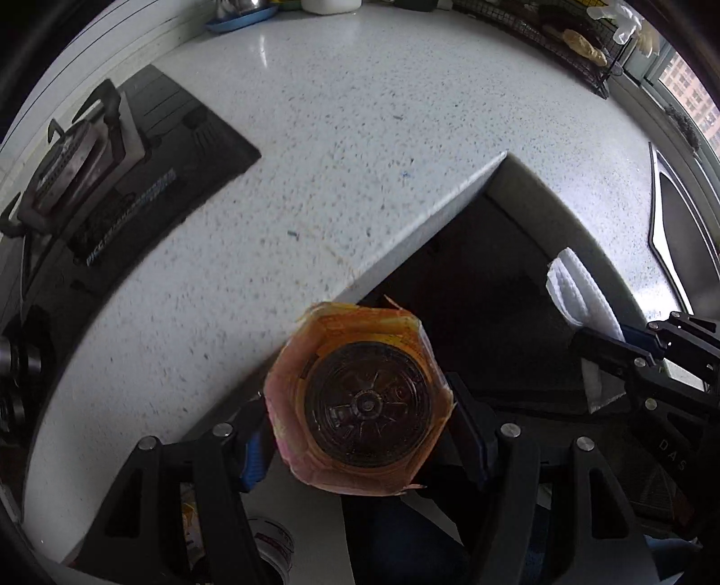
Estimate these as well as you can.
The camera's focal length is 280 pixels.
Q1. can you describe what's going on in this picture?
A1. it's a fisheye view of a kitchen with a speckled counter, a gas stove on the left and a metal sink on the right. a black gripper in front holds a round, dark-based object with an orange and pink wrap around it. another black gripper on the right has a folded white cloth or paper towel.

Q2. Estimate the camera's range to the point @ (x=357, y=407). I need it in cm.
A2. about 8.5 centimeters

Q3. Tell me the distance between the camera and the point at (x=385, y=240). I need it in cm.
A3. about 13.2 centimeters

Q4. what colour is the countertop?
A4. the countertop is white or light grey with darker speckles.

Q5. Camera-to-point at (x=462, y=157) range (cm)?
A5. about 14.7 centimeters

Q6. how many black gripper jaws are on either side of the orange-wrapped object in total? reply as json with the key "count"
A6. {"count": 2}

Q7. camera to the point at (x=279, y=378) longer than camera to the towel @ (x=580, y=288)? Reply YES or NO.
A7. NO

